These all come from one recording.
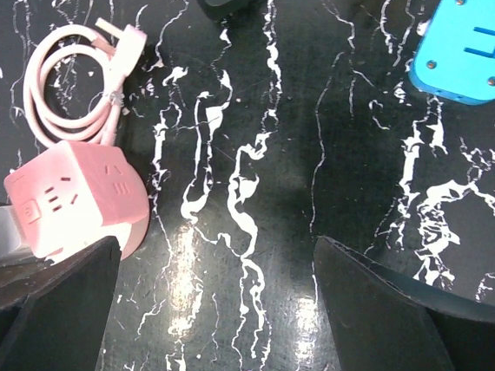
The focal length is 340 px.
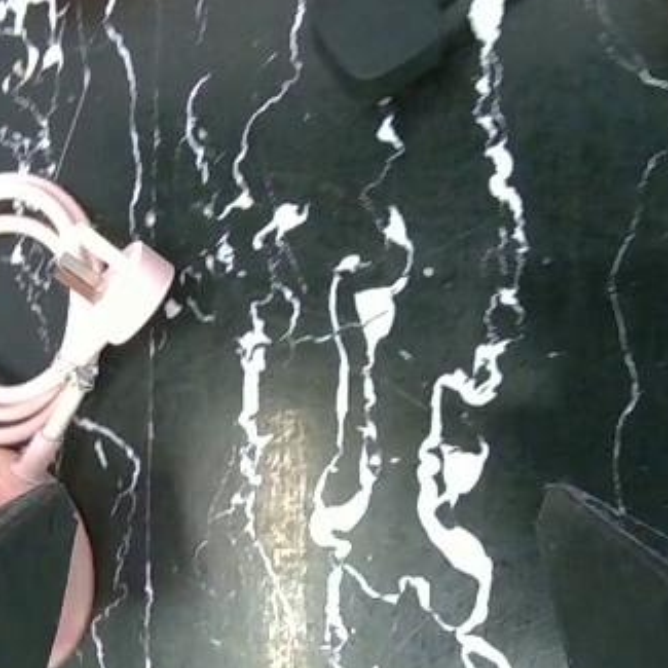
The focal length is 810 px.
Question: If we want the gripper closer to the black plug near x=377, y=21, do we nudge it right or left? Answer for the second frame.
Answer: Right.

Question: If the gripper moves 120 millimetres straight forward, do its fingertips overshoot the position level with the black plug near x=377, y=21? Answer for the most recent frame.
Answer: Nope.

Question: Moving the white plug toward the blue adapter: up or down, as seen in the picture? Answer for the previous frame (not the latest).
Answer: Up.

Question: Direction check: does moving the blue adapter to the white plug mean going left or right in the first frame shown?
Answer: Left.

